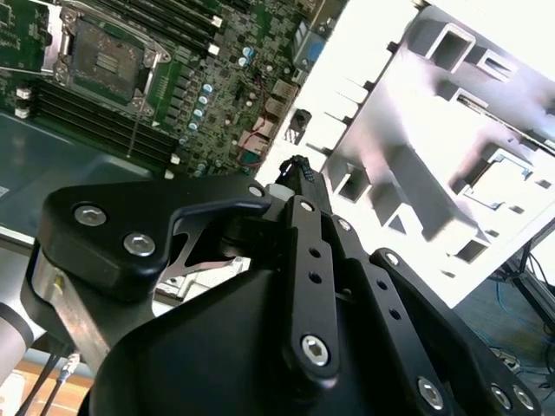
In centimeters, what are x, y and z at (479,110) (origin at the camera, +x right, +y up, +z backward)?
(19.3, 9.0, -32.3)

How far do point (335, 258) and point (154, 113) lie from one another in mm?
283

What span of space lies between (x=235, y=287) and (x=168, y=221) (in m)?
0.024

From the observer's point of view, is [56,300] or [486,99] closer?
[56,300]

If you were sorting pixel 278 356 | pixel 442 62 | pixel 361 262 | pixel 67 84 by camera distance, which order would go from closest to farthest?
pixel 278 356 < pixel 361 262 < pixel 442 62 < pixel 67 84

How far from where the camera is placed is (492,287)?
1569 mm

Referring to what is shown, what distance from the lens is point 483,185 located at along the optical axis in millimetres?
369

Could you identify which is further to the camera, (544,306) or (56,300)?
(544,306)

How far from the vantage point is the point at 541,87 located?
1.077ft

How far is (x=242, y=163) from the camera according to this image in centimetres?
36.2

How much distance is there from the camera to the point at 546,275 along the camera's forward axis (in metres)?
1.394

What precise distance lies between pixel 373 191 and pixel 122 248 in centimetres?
35.4

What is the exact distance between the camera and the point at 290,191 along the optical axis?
0.143 m

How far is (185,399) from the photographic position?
2.13 inches

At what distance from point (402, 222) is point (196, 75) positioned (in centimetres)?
28.5

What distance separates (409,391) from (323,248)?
4.5cm

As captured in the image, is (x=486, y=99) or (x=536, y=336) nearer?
(x=486, y=99)

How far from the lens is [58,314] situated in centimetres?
8.0

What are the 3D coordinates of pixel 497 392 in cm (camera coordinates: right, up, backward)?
(5.2, -4.4, -7.9)

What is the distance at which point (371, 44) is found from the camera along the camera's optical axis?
12.52 inches

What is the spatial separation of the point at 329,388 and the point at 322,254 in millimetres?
41

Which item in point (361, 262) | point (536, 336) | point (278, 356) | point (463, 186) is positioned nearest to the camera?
point (278, 356)

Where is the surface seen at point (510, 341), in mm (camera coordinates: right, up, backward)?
(1224, -716, -1777)
